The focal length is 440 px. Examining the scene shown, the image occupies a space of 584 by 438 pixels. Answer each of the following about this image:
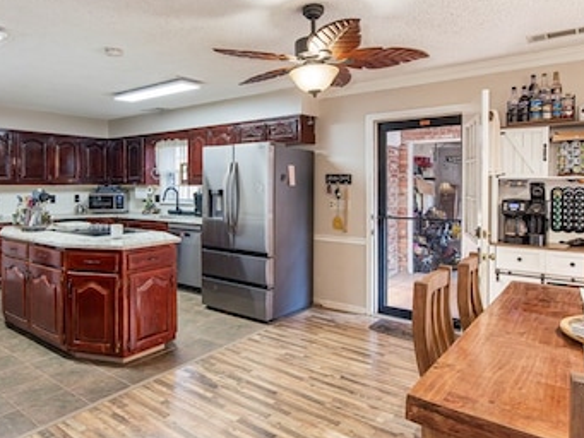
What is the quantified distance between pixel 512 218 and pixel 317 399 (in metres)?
2.33

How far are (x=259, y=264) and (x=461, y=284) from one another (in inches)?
98.6

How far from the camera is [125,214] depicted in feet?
21.3

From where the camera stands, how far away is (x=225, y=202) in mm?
4538

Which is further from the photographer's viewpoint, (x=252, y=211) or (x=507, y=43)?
(x=252, y=211)

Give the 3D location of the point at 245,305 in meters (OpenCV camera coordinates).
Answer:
(-0.50, 0.86, 4.48)

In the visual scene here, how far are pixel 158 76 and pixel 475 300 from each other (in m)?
3.43

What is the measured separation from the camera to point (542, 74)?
3755 millimetres

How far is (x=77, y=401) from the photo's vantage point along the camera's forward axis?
270 centimetres

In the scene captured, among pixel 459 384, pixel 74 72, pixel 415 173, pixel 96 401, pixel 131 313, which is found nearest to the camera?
pixel 459 384

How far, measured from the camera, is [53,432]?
236 cm

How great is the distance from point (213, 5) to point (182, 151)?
391cm

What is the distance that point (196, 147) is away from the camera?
5686 millimetres

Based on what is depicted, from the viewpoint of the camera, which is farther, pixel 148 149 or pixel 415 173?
pixel 148 149

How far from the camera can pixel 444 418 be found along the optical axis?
46.0 inches

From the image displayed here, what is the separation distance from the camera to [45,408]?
8.50 ft

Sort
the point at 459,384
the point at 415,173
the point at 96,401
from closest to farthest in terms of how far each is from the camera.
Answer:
the point at 459,384
the point at 96,401
the point at 415,173

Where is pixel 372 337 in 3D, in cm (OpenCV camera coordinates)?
(67, 103, 400)

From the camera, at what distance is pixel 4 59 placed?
342 centimetres

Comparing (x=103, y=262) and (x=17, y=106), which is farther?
(x=17, y=106)

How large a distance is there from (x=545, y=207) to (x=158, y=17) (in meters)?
3.37

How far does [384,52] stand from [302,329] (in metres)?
2.67

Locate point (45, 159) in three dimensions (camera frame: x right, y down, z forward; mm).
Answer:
(-3616, -872, 5973)
